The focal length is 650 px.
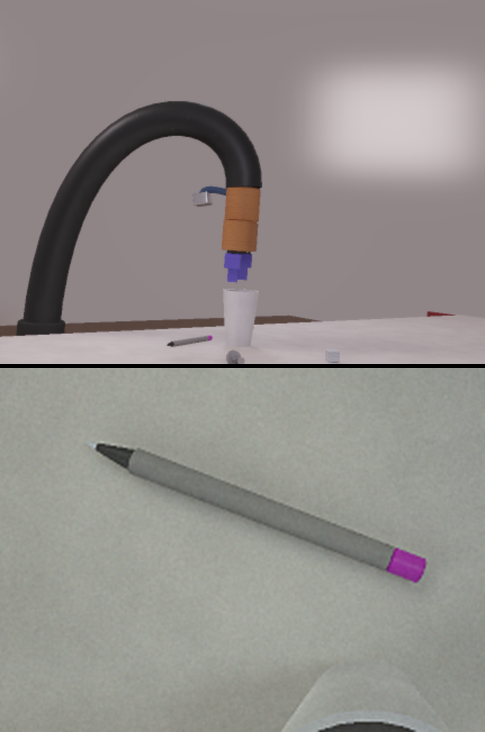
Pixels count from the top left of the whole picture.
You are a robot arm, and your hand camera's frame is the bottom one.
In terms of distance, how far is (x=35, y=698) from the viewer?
28.6 cm

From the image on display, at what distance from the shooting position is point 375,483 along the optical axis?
256 mm

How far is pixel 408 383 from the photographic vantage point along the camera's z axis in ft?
0.824

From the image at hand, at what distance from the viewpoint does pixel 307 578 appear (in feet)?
0.862

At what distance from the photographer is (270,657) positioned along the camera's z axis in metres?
0.267

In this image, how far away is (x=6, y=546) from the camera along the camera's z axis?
28.3cm
